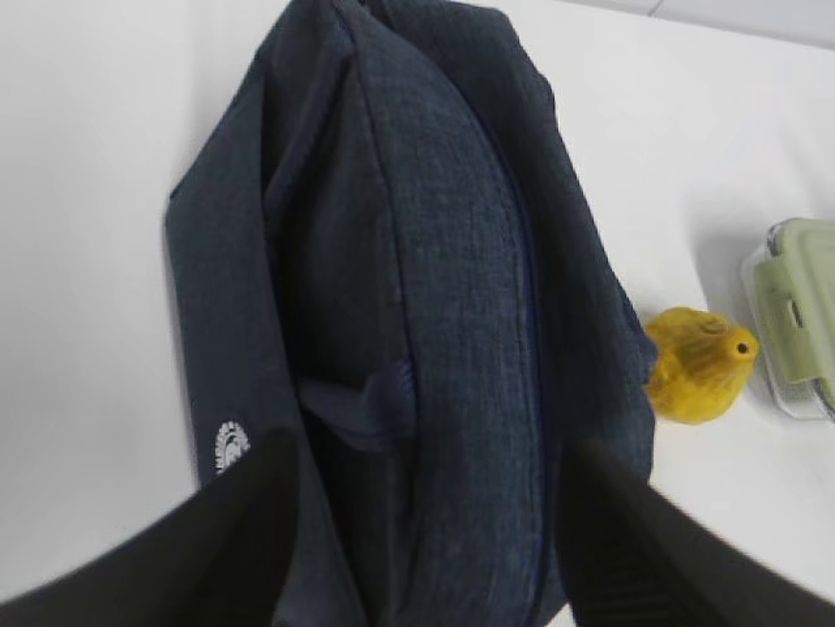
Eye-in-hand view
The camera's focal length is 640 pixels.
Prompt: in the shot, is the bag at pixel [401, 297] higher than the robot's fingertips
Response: Yes.

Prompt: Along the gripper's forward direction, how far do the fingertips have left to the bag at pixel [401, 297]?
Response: 4.5 centimetres.

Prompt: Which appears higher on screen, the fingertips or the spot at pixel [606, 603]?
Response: The fingertips.

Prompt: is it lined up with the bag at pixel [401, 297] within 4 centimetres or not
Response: Yes.

